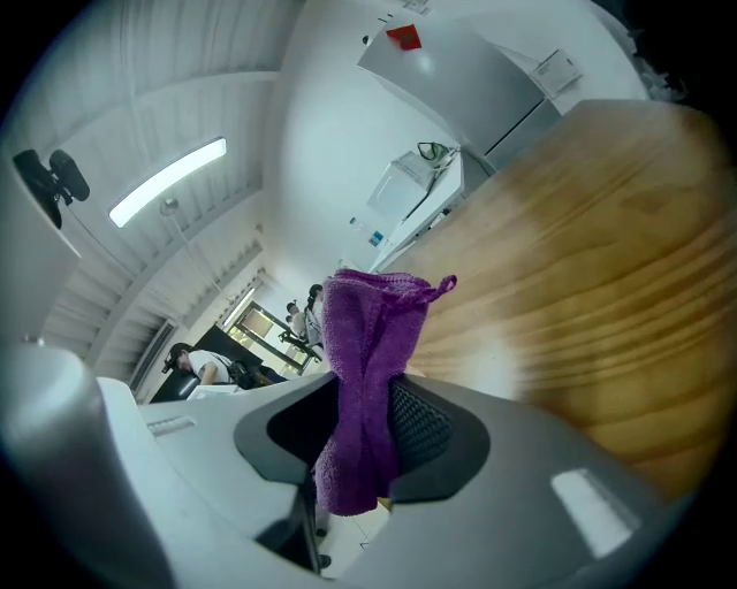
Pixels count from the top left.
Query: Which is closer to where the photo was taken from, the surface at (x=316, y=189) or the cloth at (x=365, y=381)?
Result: The nearer one is the cloth at (x=365, y=381).
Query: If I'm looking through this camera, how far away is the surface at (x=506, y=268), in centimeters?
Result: Somewhere near 17.7 centimeters.
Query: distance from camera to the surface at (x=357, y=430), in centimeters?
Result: Depth: 9.0 centimeters.
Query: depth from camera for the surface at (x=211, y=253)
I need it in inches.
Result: Approximately 97.7 inches.
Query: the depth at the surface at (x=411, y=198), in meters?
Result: It's about 0.890 meters away.
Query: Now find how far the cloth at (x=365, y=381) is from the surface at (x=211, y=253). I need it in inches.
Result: It comes to 148.5 inches.
